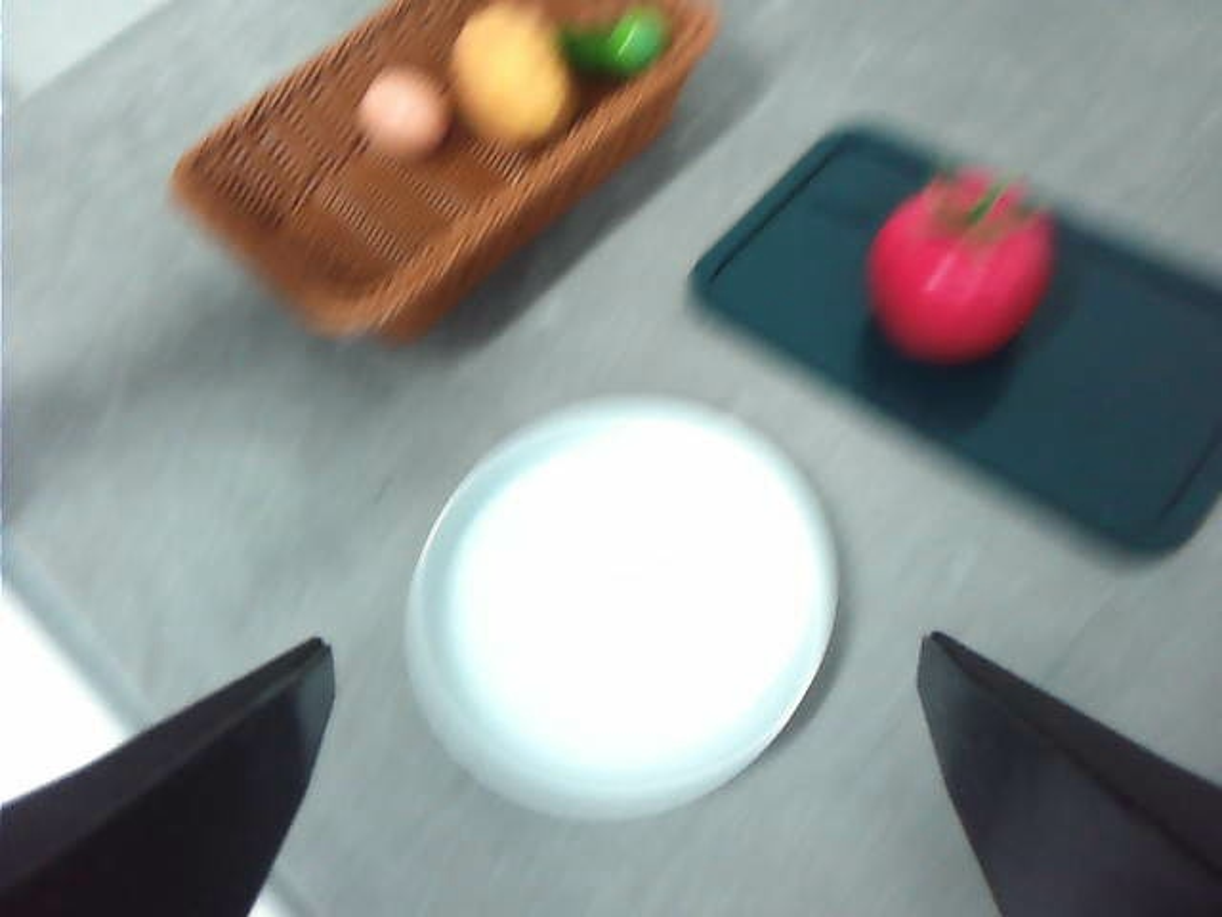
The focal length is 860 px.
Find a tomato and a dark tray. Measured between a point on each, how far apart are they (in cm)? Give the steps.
Tomato: at (959, 264), depth ~ 37.2 cm
Dark tray: at (1127, 440), depth ~ 38.9 cm
Offset across the image ~ 11.1 cm
Depth offset = 38.9 - 37.2 = 1.7 cm
Distance = sqrt(offset across the image**2 + depth offset**2) = sqrt(11.1**2 + 1.7**2) = 11.2 cm
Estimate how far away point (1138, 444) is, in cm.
38.8
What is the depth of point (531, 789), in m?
0.354
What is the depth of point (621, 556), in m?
0.400
